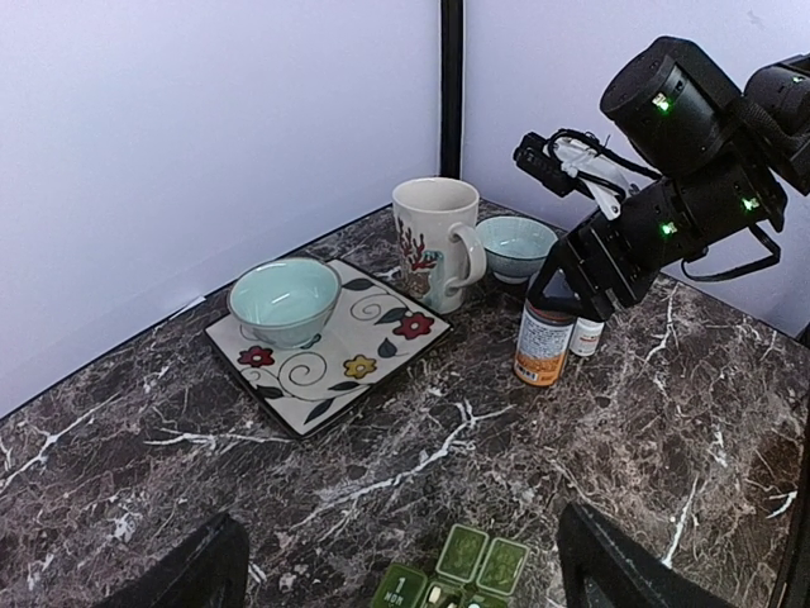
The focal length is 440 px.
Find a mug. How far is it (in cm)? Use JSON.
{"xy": [443, 256], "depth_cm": 44.9}
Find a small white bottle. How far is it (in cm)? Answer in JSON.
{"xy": [586, 336], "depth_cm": 42.4}
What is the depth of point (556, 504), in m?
0.313
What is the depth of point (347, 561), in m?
0.286
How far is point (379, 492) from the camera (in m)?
0.335
